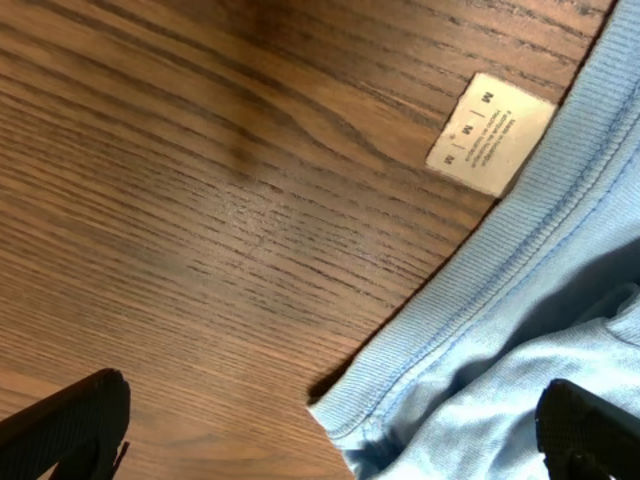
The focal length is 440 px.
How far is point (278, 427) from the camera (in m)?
0.185
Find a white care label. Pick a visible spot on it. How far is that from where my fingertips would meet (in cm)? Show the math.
Where the fingertips would meet: at (332, 394), depth ≈ 9.5 cm
White care label: at (499, 122), depth ≈ 10.7 cm
Forward = object depth - fingertip depth = 10.7 - 9.5 = 1.2 cm
Right of the fingertips ≈ 4.1 cm
Down from the fingertips ≈ -6.3 cm
Straight-line distance = sqrt(forward^2 + right^2 + down^2) = sqrt(1.2^2 + 4.1^2 + (-6.3)^2) = 7.6 cm
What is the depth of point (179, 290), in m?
0.146
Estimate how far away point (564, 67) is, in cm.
10.0
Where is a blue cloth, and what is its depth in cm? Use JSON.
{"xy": [596, 292], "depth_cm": 13.3}
